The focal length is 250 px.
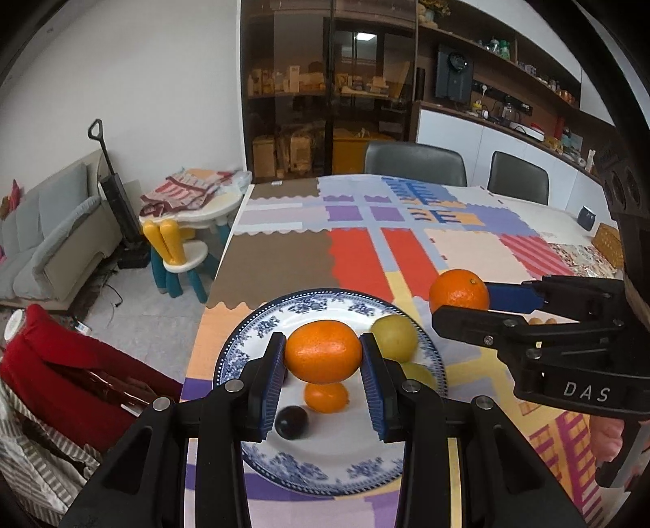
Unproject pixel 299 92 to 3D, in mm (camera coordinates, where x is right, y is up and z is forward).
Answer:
(-110, 885, 963)

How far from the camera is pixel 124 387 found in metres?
0.221

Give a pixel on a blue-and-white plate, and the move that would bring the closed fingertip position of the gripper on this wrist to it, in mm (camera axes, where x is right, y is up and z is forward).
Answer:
(260, 325), offset (-65, -17, 125)

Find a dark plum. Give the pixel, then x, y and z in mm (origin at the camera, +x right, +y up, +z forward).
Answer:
(291,423), at (-23, -112, 167)

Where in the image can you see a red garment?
(68, 347)

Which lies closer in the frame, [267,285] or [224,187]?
[267,285]

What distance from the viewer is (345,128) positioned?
120.1 centimetres

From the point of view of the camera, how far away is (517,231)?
0.475 meters

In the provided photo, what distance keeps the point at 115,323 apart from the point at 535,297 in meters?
1.694

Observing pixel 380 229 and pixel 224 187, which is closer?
pixel 380 229

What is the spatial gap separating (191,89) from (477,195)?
1.580 meters

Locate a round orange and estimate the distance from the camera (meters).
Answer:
(459, 291), 0.123 meters

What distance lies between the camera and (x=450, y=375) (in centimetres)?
22.1

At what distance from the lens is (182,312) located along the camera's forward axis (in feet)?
3.924

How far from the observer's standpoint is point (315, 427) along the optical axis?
18.4cm

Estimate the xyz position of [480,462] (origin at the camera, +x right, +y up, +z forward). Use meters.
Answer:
(0.042, -0.049, 0.042)

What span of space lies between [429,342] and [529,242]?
0.459 meters

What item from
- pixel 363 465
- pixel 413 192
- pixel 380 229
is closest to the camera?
pixel 363 465

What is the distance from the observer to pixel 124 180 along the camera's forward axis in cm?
129.9

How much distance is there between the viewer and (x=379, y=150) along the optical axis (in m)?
0.647

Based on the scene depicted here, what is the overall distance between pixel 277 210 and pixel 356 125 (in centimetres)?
103.8

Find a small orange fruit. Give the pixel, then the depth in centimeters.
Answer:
(326,397), 18.2 centimeters
